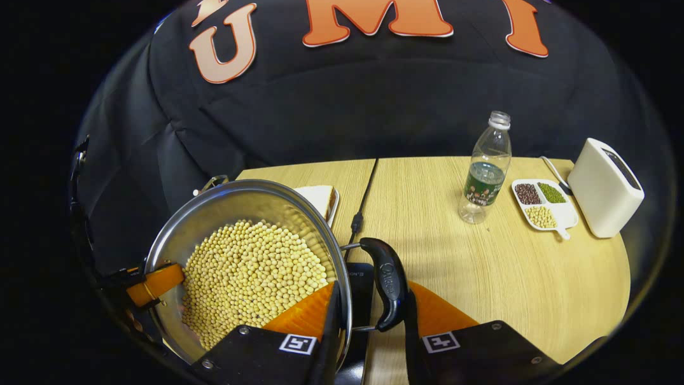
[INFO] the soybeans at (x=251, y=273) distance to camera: 197 mm
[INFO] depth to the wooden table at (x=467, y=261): 251 mm
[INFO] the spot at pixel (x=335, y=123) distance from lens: 505 mm
